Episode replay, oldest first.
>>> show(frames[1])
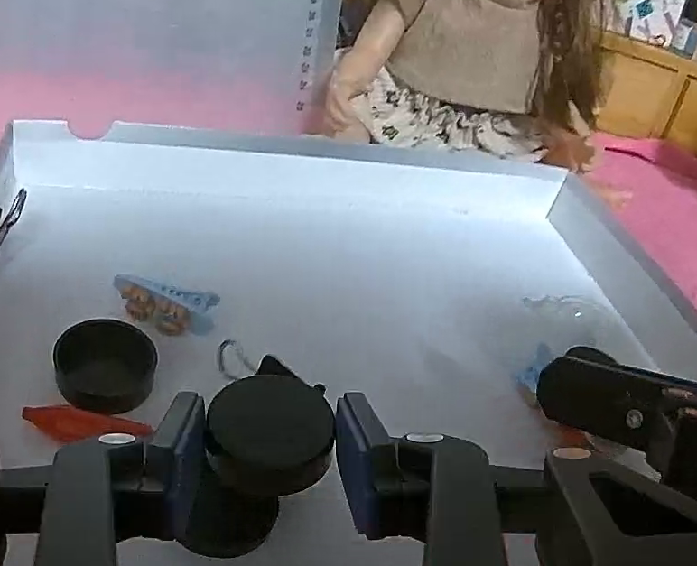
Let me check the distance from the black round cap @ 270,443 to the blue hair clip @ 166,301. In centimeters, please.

10.0

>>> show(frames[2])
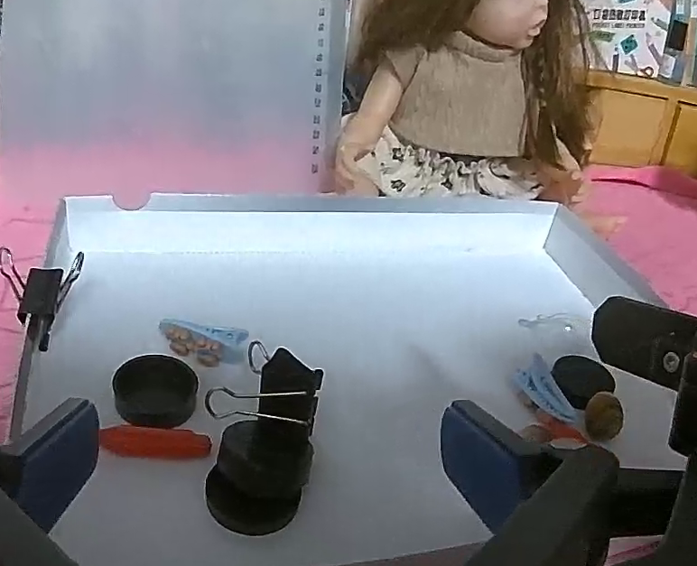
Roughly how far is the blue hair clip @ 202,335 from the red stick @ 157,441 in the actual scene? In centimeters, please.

6.8

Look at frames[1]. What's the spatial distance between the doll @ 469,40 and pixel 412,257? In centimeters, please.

15.3

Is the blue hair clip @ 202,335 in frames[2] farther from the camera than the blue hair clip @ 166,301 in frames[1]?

yes

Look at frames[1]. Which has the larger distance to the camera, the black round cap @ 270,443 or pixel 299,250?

pixel 299,250

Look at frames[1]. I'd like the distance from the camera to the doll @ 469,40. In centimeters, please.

37.5

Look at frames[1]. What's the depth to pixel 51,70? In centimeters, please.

32.0

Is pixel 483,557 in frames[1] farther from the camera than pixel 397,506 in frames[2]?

no

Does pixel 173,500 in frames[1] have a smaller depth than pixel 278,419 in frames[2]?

yes

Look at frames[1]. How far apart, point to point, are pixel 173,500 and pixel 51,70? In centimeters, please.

29.5

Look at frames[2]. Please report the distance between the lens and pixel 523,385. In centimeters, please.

29.3

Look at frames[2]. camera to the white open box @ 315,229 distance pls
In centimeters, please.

36.6

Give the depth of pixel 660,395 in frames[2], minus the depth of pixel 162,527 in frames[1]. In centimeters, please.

21.2

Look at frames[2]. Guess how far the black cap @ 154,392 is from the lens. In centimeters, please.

24.8

